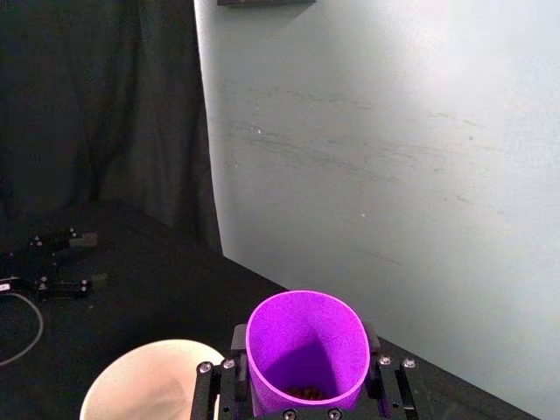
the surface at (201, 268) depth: 24.9in
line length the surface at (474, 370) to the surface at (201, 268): 24.3in
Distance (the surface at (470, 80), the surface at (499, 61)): 1.8in
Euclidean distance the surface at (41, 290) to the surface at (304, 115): 24.1in
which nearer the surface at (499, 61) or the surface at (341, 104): the surface at (499, 61)
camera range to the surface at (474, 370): 28.8in
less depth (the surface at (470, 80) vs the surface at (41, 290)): the surface at (41, 290)
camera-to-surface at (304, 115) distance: 31.6in
